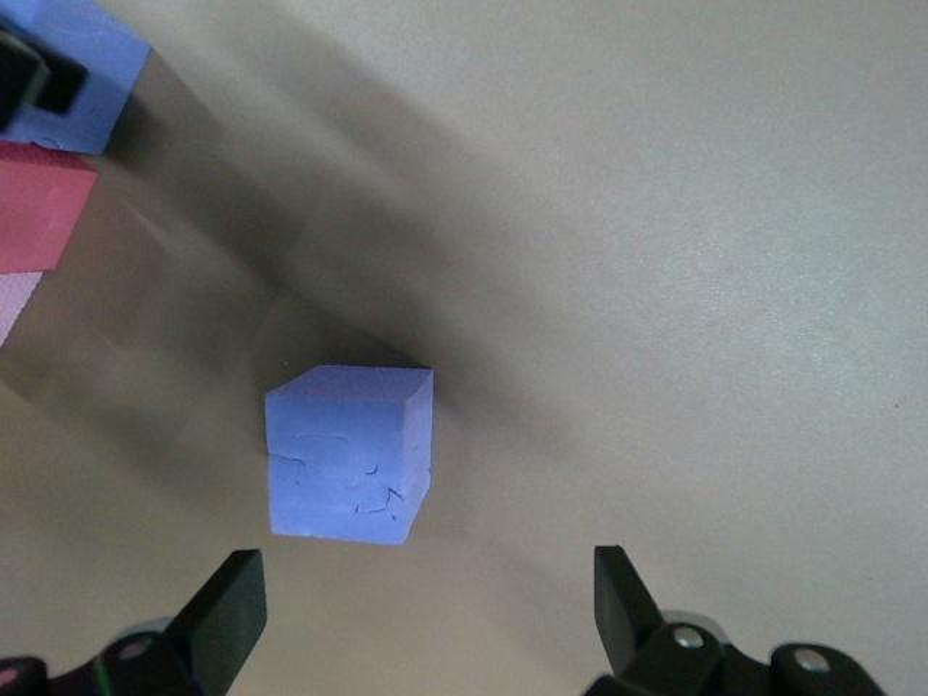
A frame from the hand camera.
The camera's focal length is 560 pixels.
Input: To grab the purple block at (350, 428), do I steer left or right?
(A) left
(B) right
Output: A
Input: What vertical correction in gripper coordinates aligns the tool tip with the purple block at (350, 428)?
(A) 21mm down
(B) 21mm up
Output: B
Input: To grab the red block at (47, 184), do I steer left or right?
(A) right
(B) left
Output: B
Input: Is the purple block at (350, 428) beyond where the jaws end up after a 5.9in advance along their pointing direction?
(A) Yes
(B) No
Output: B
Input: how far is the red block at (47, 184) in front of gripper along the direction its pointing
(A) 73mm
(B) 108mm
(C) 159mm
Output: B
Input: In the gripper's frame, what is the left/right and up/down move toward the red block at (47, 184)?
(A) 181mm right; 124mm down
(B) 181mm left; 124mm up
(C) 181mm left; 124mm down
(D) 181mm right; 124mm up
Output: B
